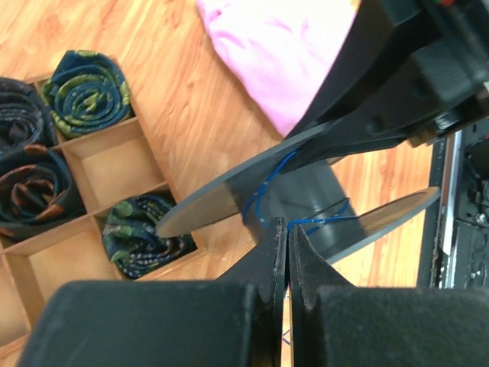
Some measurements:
fingers to the wooden tray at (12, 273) forward along the gripper's axis: 5.2 centimetres
TCP lateral offset to the pink cloth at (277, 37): Left 2.3 centimetres
sideways move to the wooden tray: Left 26.8 centimetres
